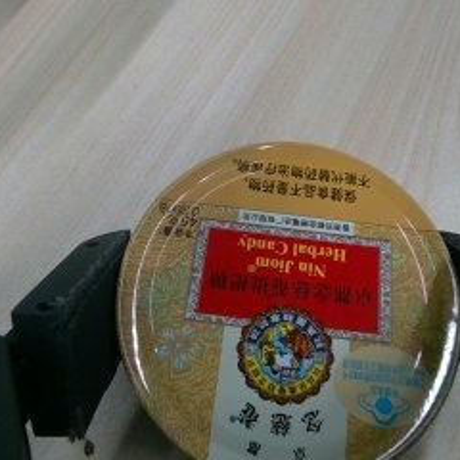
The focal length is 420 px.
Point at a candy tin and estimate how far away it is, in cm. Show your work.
Pixel: (288, 299)
Endpoints: (119, 300), (457, 300)
Span in pixels = 457 - 119 = 338 px
Actual span ~ 6.2 cm
Depth = focal length * actual span / span in pixels = 420 * 6.2 / 338 = 7.7 cm
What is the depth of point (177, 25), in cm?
13.9
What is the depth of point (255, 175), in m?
0.084
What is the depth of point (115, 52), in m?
0.135
